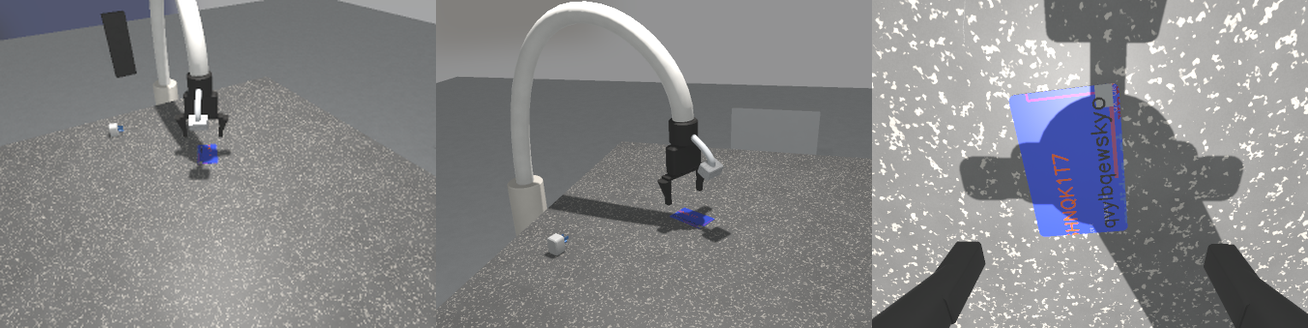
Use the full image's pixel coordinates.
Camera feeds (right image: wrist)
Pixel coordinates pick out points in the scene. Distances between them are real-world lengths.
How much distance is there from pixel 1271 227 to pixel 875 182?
0.233m

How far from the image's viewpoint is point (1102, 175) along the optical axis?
0.138 meters

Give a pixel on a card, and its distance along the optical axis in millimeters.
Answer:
(1073, 157), 134 millimeters

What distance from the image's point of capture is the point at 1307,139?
13.0 cm

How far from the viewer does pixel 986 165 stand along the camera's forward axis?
0.137 meters

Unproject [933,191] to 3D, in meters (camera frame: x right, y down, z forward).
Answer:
(-0.091, 0.016, 0.144)

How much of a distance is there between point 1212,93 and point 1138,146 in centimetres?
4.3

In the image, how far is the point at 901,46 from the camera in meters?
0.114

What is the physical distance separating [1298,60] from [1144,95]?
6.9 centimetres

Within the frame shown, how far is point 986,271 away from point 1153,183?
0.412ft

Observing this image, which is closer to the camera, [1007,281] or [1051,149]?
[1051,149]

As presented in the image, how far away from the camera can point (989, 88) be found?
121 millimetres

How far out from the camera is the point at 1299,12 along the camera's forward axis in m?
0.108

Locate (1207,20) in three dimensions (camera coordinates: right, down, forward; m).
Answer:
(0.051, -0.062, 0.109)

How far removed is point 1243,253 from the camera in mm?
160

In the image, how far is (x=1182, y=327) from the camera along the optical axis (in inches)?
7.41

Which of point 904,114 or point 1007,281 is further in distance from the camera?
point 1007,281
